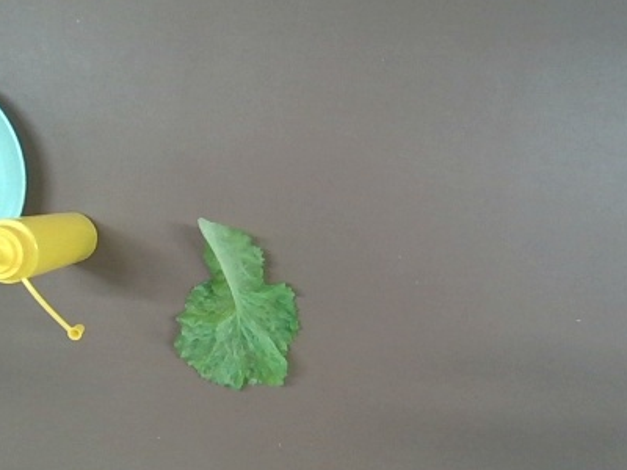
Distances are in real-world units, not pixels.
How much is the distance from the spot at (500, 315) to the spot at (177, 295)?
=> Approximately 0.311 meters.
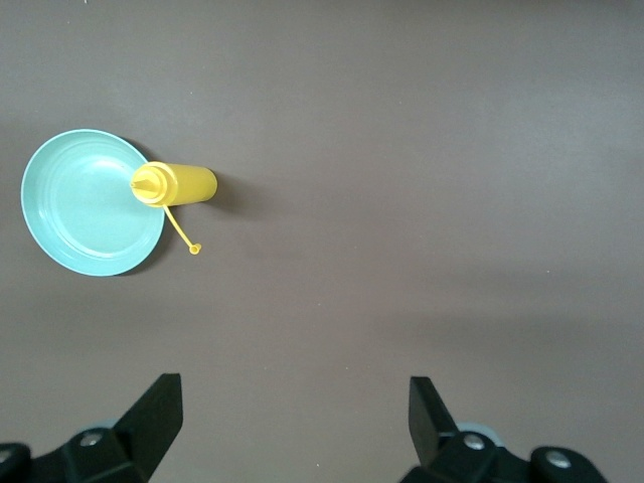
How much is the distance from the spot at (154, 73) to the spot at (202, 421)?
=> Approximately 0.510 meters.
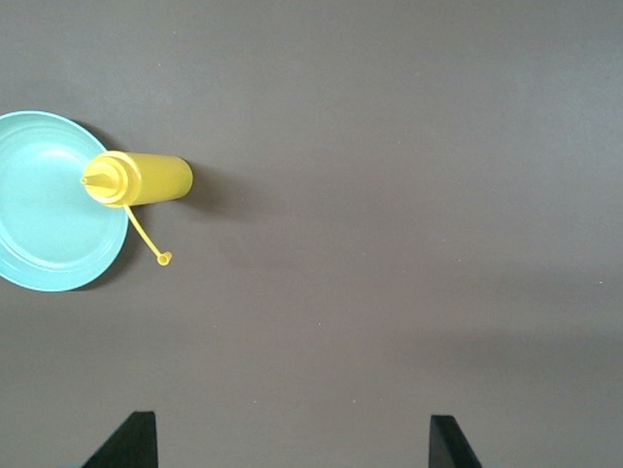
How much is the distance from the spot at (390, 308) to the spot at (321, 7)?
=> Approximately 0.333 meters.
